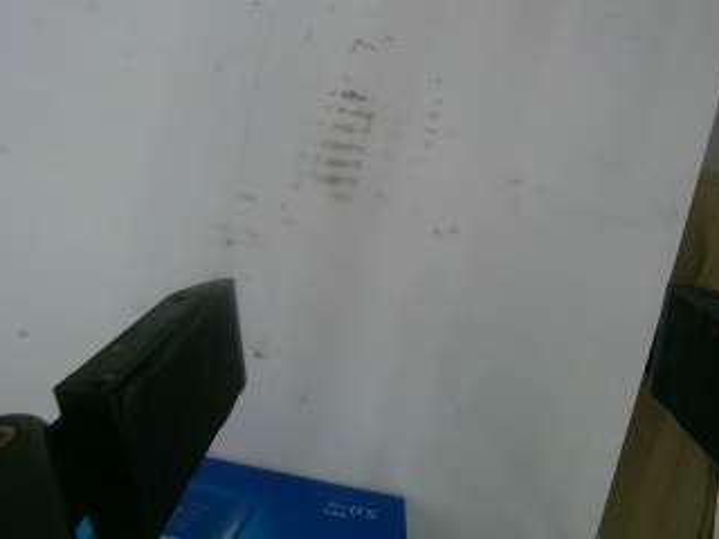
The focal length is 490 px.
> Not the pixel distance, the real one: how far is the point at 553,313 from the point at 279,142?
8.9 inches
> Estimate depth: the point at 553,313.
That's 13.5 inches.
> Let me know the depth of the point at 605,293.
Maybe 13.5 inches.
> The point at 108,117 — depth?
13.0 inches.
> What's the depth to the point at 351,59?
Roughly 12.8 inches from the viewpoint.
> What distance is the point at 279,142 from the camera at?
Looks like 12.9 inches.
